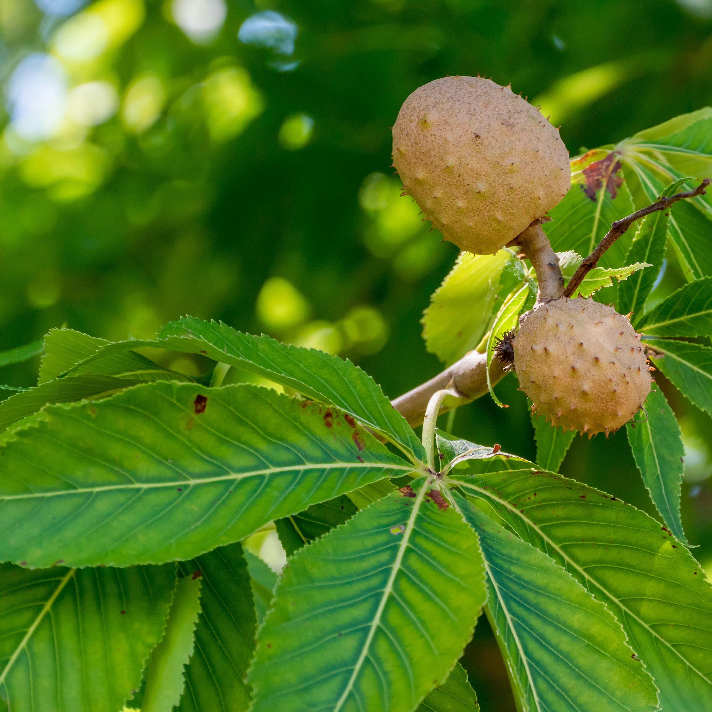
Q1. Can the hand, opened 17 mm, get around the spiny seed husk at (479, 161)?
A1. no

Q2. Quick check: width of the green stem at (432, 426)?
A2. Looks like 3 mm.

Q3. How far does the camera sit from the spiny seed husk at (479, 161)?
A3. I'd estimate 273 mm.

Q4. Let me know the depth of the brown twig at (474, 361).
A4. It's 298 mm away.

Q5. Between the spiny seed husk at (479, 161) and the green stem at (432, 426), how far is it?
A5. It comes to 61 mm.

